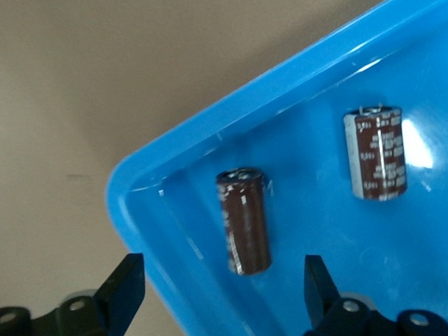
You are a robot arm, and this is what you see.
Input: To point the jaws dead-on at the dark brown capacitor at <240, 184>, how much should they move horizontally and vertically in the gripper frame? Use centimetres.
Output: You'd move 0.8 centimetres to the right and 4.1 centimetres up.
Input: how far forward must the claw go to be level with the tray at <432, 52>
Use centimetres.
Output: 2.6 centimetres or so.
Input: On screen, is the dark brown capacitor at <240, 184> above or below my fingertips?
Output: In the camera image, the dark brown capacitor at <240, 184> is above the fingertips.
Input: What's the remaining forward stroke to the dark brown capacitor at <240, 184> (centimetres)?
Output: 3.2 centimetres.
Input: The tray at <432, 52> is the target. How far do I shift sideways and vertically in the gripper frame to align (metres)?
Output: The sideways and vertical offset from the gripper's axis to the tray at <432, 52> is 0.112 metres to the right and 0.114 metres up.
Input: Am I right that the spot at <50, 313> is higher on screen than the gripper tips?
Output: No.
